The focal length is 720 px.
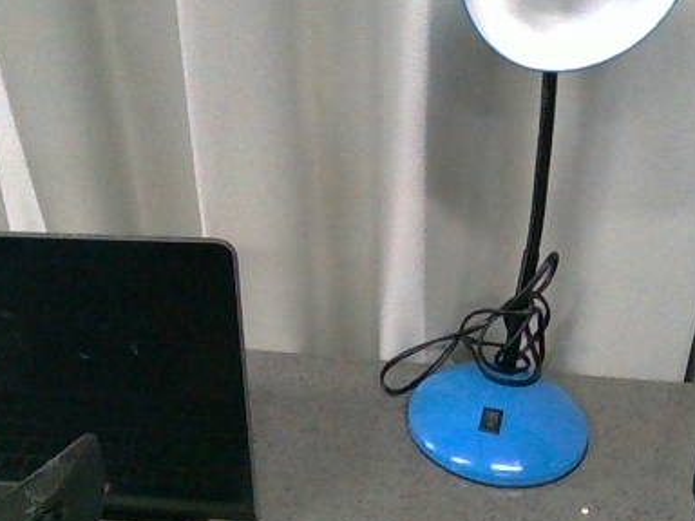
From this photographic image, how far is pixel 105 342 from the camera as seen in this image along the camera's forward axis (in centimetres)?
39.7

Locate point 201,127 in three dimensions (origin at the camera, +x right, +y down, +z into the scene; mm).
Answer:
(-114, -103, 564)

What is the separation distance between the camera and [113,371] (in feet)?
1.33

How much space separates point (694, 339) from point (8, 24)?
0.61 m

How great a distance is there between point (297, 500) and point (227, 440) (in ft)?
0.33

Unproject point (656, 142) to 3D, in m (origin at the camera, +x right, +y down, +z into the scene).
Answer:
(0.225, -0.086, 0.535)

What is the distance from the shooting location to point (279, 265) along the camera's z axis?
0.62 meters

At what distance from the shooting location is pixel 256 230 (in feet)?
2.00

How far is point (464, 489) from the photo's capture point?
1.676ft

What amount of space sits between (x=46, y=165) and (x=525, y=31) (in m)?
0.39

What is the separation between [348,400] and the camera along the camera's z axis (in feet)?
1.98

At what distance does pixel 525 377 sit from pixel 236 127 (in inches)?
11.83

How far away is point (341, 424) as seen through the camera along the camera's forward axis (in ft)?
1.89

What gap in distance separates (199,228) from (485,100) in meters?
0.27

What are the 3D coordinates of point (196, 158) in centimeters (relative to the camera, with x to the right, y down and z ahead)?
(-12.1, -8.2, 57.8)

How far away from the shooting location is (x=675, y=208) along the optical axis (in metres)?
0.56

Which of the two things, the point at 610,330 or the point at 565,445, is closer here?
the point at 565,445

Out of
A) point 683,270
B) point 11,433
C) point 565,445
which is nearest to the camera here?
point 11,433

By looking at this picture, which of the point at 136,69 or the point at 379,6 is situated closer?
the point at 379,6

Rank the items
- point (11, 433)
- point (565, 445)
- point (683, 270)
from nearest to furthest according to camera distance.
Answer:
point (11, 433)
point (565, 445)
point (683, 270)

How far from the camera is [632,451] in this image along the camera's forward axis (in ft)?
1.81

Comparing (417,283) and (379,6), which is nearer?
(379,6)

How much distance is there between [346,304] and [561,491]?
0.26 metres
